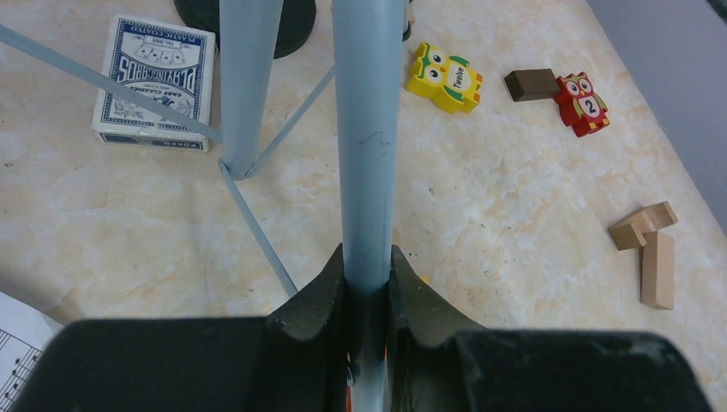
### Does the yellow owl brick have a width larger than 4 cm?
yes

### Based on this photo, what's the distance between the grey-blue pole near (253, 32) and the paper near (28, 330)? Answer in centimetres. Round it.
around 19 cm

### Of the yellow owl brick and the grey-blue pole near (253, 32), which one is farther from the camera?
the yellow owl brick

